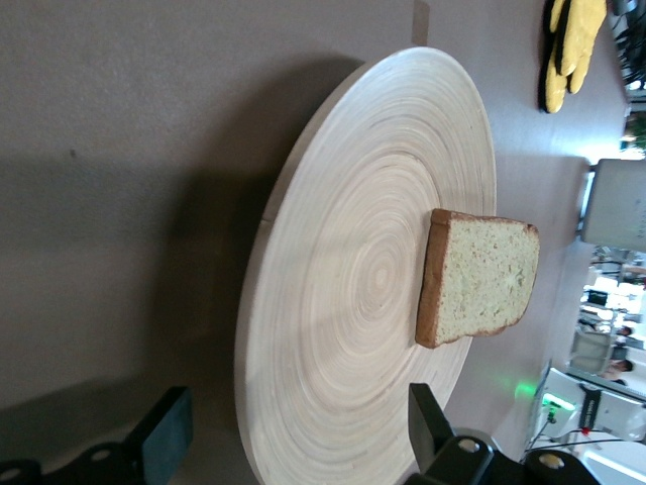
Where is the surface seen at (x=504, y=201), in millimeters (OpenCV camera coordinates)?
(239, -61, 524)

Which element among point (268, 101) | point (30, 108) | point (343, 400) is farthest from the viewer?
point (343, 400)

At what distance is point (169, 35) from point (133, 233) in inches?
3.02

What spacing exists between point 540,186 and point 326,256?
0.59 metres

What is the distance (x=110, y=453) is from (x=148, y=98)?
119mm

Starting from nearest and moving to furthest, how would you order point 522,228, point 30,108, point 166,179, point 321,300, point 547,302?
point 30,108
point 166,179
point 321,300
point 522,228
point 547,302

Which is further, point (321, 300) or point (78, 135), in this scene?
point (321, 300)

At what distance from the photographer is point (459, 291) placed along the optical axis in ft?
1.10

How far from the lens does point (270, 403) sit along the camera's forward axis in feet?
0.60

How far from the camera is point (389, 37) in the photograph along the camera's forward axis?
0.839 feet

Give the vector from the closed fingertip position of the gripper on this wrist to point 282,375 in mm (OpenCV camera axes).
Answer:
(-12, 2, 31)

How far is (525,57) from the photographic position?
0.47 meters

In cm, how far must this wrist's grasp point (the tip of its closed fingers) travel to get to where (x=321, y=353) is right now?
6.9

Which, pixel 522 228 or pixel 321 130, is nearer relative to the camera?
pixel 321 130

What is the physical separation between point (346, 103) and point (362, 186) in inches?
2.56

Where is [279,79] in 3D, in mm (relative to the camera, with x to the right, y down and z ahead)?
(-23, -82, 192)

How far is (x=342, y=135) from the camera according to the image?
0.19 m

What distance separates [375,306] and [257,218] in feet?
0.40

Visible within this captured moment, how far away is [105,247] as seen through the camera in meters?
0.14

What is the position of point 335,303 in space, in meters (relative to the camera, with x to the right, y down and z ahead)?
(0.006, 0.034, 0.239)

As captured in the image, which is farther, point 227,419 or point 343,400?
point 343,400

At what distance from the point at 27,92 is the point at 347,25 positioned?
0.547 feet

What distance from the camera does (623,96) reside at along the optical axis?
138.2 cm

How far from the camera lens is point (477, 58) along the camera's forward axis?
1.215 ft

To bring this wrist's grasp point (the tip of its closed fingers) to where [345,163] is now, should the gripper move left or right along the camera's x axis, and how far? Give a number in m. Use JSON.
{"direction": "right", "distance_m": 0.021}

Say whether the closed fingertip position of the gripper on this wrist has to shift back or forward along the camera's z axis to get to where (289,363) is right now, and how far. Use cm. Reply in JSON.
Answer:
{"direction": "forward", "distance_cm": 3.8}

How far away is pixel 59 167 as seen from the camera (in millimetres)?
128
